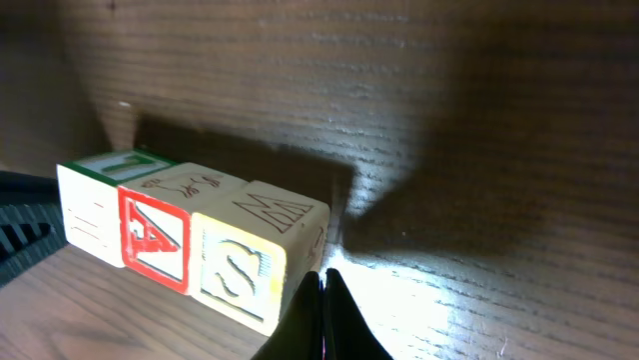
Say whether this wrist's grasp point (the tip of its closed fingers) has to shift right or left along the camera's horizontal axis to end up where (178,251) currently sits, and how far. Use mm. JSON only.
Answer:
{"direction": "left", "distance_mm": 40}

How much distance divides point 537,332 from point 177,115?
0.14 m

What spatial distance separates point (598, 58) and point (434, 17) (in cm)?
3.6

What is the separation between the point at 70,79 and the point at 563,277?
0.19 meters

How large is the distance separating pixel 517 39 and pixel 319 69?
5.0 centimetres

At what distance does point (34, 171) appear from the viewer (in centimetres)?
16.7

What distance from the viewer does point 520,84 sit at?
0.08 metres

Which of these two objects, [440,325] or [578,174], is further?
[440,325]

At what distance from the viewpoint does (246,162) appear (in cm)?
11.3

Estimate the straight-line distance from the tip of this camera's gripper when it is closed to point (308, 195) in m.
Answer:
0.03

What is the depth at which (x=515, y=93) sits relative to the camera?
77 millimetres

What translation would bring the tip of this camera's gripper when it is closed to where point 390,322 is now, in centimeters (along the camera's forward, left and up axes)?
(1.3, -2.5, -1.3)

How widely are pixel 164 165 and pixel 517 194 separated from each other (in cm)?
11.5

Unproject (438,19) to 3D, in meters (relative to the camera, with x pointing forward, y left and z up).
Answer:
(0.079, -0.030, 0.039)

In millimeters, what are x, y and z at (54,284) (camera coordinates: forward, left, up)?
(193, 158, -64)

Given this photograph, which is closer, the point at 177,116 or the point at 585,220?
the point at 585,220

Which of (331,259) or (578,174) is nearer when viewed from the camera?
(578,174)

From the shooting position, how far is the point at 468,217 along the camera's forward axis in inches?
3.50

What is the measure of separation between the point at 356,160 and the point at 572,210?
56mm

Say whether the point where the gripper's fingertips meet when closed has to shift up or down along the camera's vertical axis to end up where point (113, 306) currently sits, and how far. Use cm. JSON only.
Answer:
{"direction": "down", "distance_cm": 3.4}

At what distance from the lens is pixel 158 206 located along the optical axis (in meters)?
0.09

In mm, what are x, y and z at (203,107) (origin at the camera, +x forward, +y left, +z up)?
(114, 40, 25)

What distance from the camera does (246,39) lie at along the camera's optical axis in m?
0.10

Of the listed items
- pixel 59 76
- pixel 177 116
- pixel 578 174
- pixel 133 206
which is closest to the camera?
pixel 578 174

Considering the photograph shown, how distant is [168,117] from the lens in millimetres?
122

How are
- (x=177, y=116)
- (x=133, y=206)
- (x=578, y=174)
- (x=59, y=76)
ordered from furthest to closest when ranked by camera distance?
(x=59, y=76) → (x=177, y=116) → (x=133, y=206) → (x=578, y=174)

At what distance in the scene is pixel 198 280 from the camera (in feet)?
0.30
